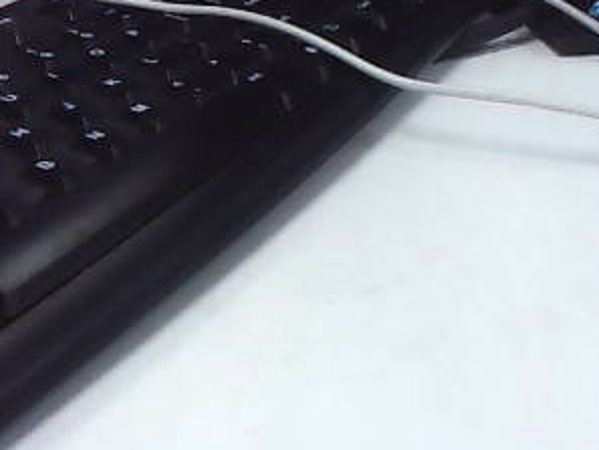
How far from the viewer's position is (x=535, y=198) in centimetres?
28.3

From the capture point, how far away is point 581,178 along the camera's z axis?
291 mm

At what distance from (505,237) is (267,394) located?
0.091 m

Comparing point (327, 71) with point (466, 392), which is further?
point (327, 71)

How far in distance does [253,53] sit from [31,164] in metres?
0.089

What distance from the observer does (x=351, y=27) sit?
1.114 ft

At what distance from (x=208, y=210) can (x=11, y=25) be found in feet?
0.407

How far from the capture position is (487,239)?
266 millimetres

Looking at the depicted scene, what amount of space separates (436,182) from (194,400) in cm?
11.6

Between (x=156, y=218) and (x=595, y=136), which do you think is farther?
(x=595, y=136)

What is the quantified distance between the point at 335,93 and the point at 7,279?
130 mm

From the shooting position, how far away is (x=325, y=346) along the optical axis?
233 mm

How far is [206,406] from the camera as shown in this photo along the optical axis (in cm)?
21.8

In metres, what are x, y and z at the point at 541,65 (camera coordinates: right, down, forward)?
(0.097, -0.065, 0.365)

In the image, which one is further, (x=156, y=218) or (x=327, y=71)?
(x=327, y=71)

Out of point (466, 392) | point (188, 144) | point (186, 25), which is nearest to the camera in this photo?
point (466, 392)

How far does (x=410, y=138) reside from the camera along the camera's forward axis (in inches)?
12.63

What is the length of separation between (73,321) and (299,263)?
67 mm

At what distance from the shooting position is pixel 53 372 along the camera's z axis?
0.219 m

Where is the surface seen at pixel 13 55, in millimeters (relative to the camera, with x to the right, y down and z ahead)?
(-90, -54, 316)

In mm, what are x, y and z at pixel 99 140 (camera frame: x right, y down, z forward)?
(-54, -23, 268)

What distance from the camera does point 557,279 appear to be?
0.812 feet

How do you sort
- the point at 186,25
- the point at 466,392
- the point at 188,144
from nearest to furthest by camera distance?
the point at 466,392 → the point at 188,144 → the point at 186,25
